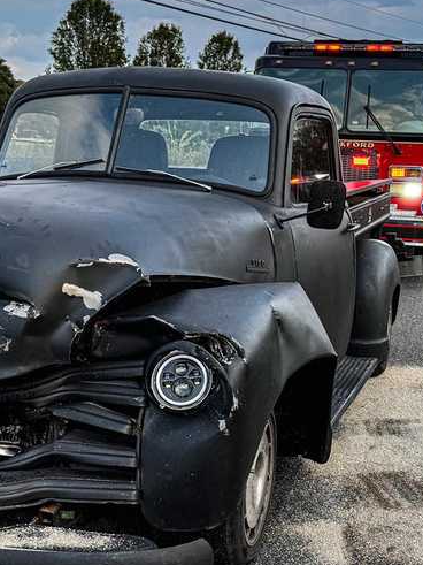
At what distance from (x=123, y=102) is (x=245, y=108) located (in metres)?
0.61

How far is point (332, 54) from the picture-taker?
11359mm

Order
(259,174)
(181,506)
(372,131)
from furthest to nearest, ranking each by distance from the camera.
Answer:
(372,131)
(259,174)
(181,506)

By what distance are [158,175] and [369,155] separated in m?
7.19

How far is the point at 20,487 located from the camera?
2.74m

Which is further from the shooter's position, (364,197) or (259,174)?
(364,197)

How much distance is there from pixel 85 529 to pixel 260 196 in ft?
6.42

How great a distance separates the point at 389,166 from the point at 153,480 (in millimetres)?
9056

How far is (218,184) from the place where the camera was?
4.21 metres

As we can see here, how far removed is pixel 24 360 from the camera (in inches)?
116

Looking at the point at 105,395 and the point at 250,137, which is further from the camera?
the point at 250,137

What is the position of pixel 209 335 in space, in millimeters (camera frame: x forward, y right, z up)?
(2856, -5, -173)

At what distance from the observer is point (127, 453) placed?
2.79 metres

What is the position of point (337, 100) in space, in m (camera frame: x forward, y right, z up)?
(11.26, 1.62, 2.33)

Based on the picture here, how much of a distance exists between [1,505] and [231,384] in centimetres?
80

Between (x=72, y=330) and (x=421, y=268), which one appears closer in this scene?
(x=72, y=330)

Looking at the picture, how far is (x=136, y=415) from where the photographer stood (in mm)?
2865

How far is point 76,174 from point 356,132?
761cm

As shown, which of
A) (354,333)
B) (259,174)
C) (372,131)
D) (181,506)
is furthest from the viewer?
(372,131)

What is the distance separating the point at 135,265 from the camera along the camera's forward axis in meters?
3.07

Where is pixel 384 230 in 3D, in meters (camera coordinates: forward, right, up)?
(11.01, 2.19, 0.65)

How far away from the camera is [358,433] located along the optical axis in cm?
530

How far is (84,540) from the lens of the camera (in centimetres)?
265
